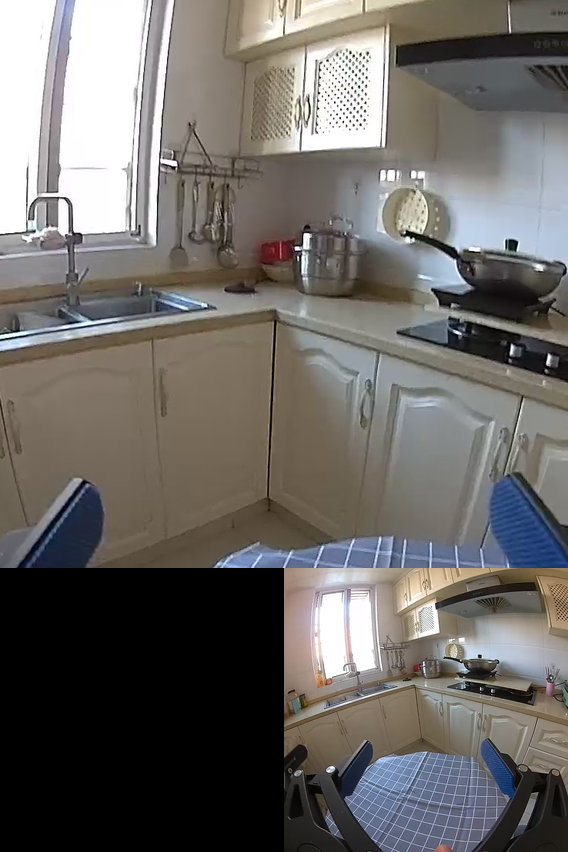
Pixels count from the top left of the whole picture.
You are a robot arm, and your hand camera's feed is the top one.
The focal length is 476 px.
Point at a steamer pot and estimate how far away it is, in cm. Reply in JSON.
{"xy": [330, 261], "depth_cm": 172.3}
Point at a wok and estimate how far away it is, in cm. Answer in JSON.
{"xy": [509, 275], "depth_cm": 116.0}
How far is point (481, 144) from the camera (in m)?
1.454
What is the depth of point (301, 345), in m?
1.443
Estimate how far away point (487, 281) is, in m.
1.187
